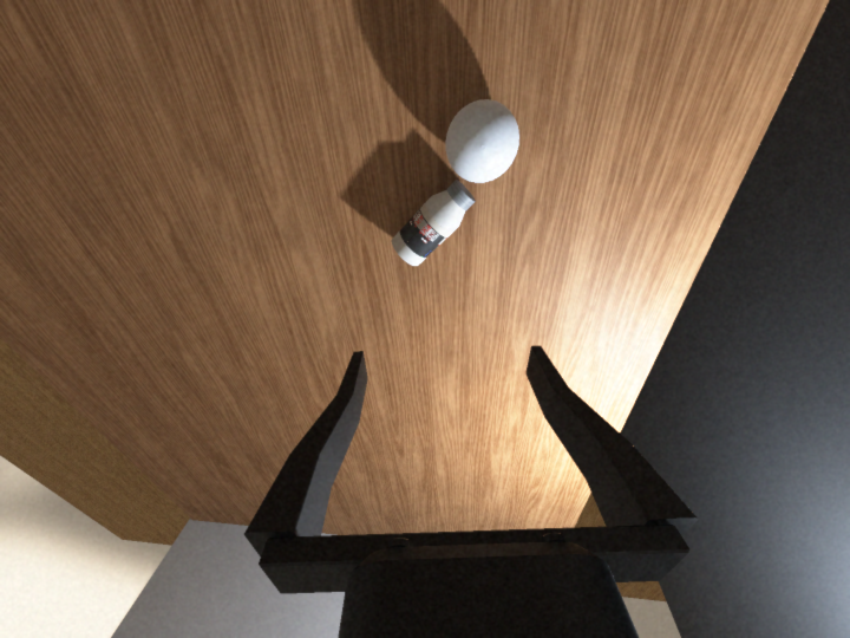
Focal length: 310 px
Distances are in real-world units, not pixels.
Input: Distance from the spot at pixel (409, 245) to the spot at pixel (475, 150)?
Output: about 4.6 inches
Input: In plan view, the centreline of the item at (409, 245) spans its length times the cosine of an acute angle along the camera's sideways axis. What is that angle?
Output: about 47°
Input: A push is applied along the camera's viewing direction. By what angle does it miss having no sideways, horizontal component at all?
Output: about 35°
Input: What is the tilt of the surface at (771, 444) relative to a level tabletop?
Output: about 90°
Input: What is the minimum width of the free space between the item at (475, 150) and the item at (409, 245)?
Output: about 0.3 inches
